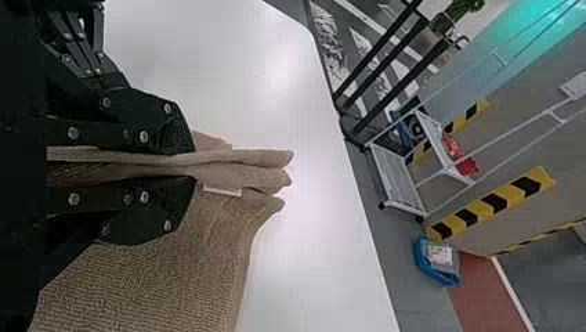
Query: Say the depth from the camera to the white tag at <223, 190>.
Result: ~0.31 meters
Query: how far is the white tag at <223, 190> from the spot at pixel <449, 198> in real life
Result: ~2.04 meters
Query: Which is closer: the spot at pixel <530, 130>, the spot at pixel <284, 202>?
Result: the spot at pixel <284, 202>
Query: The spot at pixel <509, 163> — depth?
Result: ~1.76 meters
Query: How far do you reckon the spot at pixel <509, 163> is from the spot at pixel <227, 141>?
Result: ~1.92 meters
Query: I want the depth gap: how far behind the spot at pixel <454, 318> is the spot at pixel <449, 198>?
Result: ~0.28 meters
